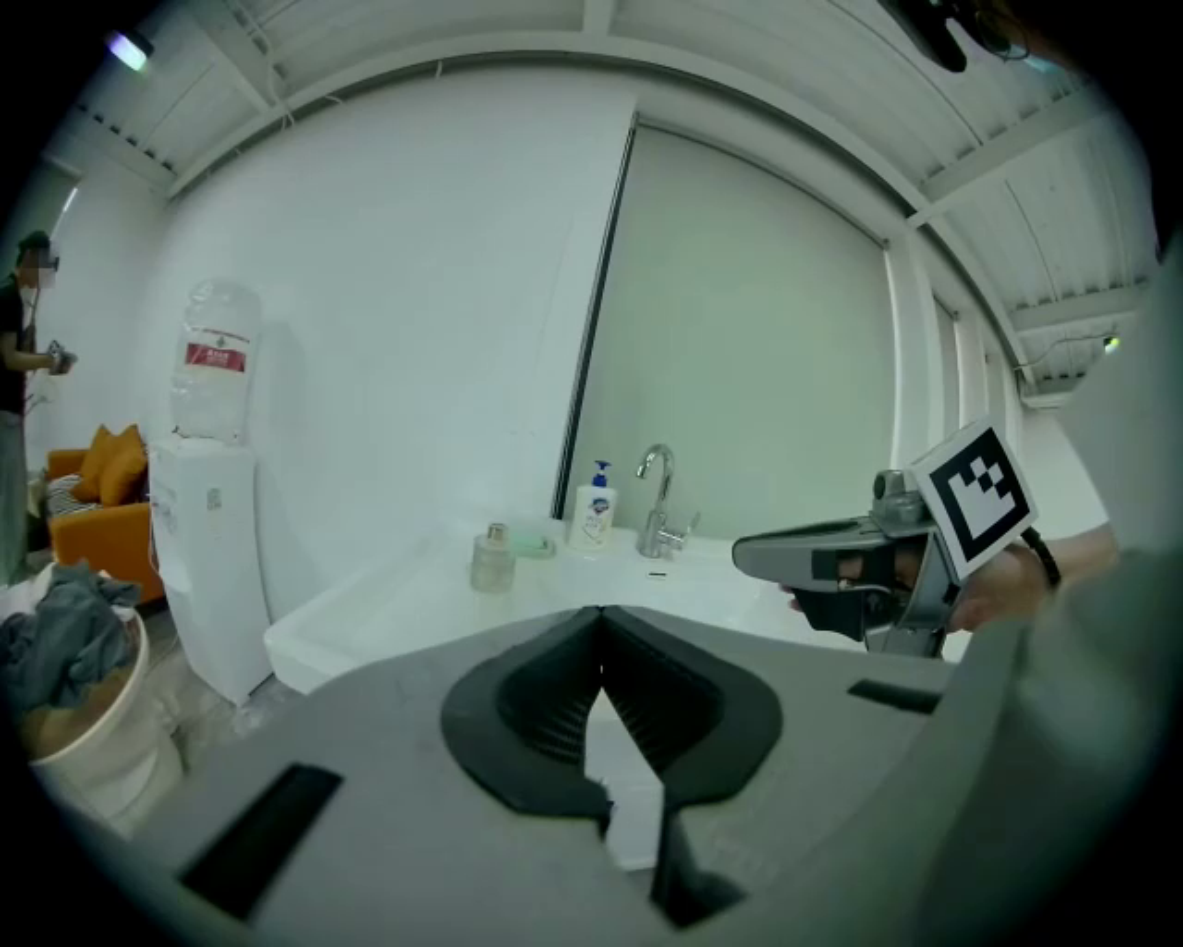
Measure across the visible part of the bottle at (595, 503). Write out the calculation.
True size ~ 19.8 cm
Edges: (586, 548), (604, 461)
Size in the image = sqrt((604 - 586)**2 + (548 - 461)**2) = 89 px
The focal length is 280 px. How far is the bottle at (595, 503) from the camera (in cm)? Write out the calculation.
Depth = focal length * true size / size in the image = 280 * 19.8 / 89 = 62.3 cm
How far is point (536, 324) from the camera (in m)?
0.641
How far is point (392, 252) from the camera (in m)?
0.587
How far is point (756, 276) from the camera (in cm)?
85.6
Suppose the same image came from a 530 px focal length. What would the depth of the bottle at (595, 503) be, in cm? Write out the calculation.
Depth = focal length * true size / size in the image = 530 * 19.8 / 89 = 117.9 cm
